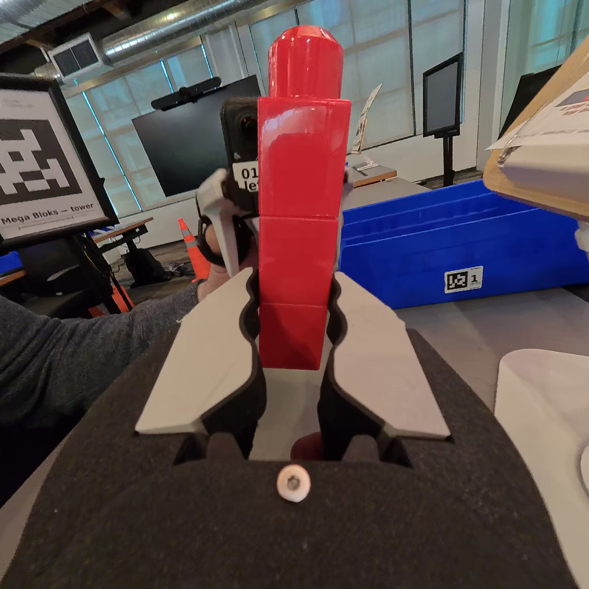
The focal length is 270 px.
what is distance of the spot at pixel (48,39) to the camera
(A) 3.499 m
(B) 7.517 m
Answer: A
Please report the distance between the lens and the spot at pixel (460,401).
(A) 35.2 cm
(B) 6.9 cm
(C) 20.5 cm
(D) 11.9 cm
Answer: B
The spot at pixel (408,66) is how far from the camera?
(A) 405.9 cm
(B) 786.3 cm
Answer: A
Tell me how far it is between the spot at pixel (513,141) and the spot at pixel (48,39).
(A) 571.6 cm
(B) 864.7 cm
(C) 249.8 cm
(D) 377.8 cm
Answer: A
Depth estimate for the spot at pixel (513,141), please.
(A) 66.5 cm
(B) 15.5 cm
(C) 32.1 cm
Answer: B
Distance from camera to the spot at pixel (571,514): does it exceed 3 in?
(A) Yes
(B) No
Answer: A
